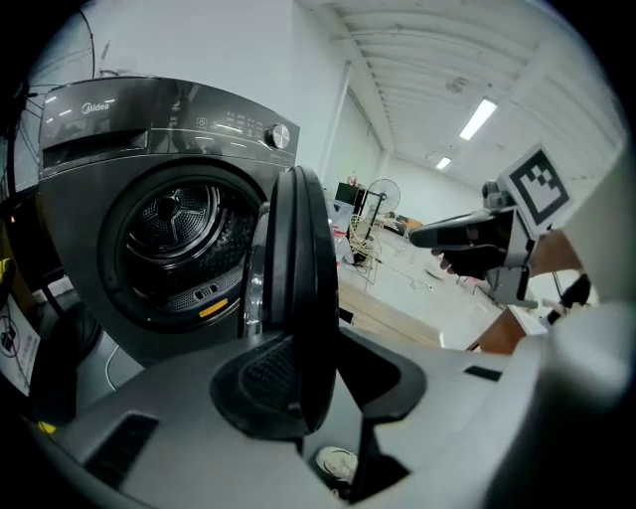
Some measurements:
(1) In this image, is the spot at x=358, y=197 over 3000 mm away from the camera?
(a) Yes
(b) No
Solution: b
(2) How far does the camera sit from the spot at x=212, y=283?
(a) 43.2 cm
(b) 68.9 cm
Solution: a
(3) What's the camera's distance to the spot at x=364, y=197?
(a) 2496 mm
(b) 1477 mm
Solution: a
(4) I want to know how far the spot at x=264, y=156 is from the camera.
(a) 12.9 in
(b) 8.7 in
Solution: a
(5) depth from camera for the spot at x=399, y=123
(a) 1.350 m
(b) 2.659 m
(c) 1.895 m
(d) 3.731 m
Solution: b
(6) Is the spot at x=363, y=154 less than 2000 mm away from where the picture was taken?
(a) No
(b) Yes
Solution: a
